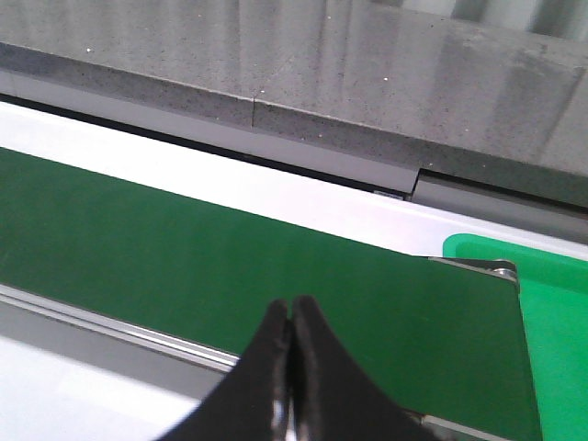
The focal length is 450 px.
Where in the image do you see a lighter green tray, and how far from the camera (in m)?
[552, 302], 0.472 m

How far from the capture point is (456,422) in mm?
288

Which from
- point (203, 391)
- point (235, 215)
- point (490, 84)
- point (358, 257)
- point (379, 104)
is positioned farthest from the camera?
point (490, 84)

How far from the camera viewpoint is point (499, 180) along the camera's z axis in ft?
1.747

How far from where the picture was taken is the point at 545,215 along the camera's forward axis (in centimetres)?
56.0

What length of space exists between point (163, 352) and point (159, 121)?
0.380 m

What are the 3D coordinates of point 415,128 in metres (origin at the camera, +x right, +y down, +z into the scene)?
(0.151, -0.099, 0.548)

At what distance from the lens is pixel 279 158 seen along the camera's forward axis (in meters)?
0.605

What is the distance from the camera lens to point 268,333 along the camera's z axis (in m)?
0.096

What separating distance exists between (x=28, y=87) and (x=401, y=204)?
1.772 ft

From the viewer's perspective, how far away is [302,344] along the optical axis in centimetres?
9.1

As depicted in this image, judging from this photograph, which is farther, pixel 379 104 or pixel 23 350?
pixel 379 104

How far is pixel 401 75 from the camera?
680 millimetres

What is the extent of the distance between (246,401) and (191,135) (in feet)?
1.893

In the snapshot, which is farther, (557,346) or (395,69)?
(395,69)

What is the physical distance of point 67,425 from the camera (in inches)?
12.69

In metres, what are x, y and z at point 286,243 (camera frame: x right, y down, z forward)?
(-0.004, 0.029, 0.400)

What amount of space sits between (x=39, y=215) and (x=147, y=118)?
26.1 cm
